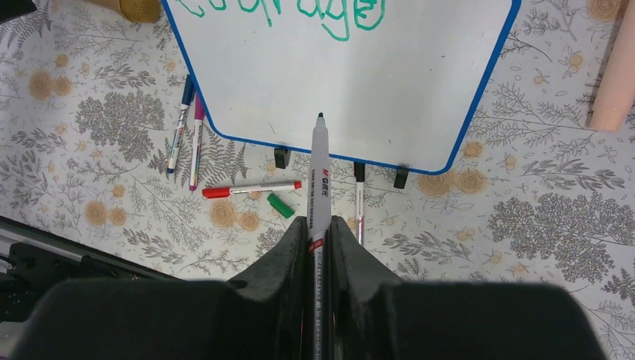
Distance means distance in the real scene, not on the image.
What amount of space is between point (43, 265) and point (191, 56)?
0.427 m

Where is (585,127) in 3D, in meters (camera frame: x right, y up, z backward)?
(0.305, 0.064, -0.368)

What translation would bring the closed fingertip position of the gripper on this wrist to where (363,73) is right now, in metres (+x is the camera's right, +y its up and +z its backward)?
(0.041, 0.121, -0.152)

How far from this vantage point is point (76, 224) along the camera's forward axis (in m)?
0.508

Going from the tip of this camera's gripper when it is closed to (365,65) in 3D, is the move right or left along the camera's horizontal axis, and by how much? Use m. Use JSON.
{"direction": "right", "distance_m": 0.041}

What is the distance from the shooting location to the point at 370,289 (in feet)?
0.231

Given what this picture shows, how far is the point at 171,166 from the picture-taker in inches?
18.08

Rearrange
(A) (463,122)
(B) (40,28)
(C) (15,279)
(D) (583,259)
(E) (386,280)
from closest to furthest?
(E) (386,280) → (A) (463,122) → (D) (583,259) → (C) (15,279) → (B) (40,28)

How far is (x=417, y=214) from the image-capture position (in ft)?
1.343

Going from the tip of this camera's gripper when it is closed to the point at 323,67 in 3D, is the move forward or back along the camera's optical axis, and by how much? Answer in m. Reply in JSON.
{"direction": "forward", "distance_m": 0.159}

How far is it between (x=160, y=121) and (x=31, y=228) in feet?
0.980

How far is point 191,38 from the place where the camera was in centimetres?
32.1

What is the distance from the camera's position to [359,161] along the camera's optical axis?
0.395m

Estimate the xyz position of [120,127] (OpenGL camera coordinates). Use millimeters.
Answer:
(-301, 84, -483)

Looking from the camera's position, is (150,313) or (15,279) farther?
(15,279)

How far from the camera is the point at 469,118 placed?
30.9 centimetres

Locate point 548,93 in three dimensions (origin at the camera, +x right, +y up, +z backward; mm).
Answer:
(265, 105, -373)

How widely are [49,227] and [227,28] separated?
1.530ft

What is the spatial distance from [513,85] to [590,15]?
0.351ft

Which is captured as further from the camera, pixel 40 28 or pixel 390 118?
pixel 40 28

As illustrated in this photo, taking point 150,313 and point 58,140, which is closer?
point 150,313

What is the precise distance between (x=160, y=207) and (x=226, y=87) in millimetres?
227

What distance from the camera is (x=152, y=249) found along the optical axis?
0.484 metres

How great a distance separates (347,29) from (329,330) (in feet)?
0.816

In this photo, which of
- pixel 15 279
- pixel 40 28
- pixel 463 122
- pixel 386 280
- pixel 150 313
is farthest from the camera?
pixel 40 28

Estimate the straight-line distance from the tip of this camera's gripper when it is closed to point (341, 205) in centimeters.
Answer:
27.9

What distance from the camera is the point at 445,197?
40.2 centimetres
